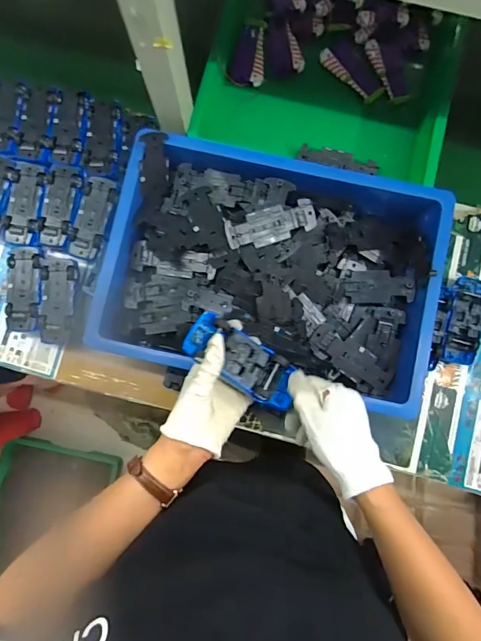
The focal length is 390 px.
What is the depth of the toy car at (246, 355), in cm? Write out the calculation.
Edge pixels: (190, 328), (292, 401)
Physical span ≈ 13.5 cm
Span in pixels = √((292 - 190)² + (401 - 328)²) = 125 px
Depth = focal length · physical span / span in pixels = 390 · 13.5 / 125 = 42.1 cm
